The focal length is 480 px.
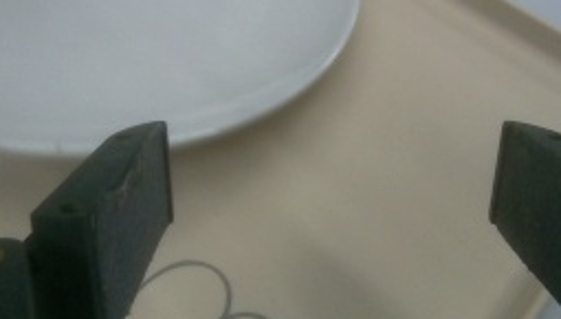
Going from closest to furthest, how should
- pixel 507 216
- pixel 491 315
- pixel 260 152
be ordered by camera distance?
pixel 507 216
pixel 491 315
pixel 260 152

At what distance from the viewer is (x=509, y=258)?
16.1 centimetres

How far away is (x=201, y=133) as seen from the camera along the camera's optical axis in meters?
0.17

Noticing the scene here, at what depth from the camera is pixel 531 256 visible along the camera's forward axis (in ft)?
0.29

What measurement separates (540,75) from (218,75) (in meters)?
0.13

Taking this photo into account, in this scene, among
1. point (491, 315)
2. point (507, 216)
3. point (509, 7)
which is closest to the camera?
point (507, 216)

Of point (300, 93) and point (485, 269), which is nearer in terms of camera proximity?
point (485, 269)

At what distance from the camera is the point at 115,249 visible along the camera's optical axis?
73mm

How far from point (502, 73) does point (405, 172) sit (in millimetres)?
67

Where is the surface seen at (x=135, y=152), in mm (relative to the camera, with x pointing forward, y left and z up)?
(83, 25, 1)

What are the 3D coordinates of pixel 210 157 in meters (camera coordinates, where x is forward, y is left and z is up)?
(0.175, 0.025, 0.001)

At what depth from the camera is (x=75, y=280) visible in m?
0.07

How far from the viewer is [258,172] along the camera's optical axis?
0.17 meters

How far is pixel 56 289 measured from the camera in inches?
2.69

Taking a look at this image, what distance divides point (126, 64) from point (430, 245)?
5.29 inches

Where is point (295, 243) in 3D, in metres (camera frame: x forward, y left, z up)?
(0.161, -0.005, -0.027)

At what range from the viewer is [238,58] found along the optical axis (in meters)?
0.20

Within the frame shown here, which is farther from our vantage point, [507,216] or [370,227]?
[370,227]

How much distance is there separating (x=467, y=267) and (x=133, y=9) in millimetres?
168

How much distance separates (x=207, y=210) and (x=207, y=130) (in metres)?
0.03

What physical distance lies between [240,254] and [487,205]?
0.287ft

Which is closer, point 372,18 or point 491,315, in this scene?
point 491,315

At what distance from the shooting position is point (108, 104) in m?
0.18
